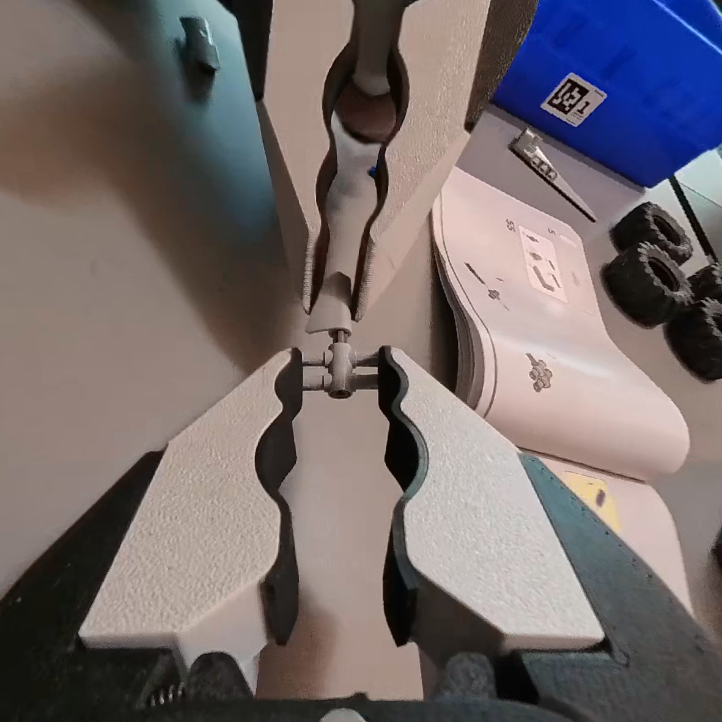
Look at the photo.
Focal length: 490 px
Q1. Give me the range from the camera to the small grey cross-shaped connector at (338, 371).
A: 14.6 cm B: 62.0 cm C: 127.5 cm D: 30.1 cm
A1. A

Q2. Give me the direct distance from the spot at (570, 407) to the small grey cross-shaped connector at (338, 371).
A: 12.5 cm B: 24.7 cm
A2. A

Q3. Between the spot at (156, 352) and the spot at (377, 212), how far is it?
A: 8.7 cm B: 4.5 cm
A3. A

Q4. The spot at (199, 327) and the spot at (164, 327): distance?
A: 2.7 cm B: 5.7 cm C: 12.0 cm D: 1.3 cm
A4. D

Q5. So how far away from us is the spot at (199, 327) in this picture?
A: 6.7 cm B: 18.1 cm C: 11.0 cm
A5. B

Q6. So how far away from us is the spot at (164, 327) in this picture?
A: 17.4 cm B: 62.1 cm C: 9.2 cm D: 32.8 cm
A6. A

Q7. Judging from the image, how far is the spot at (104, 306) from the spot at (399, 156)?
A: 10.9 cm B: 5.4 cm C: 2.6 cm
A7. A

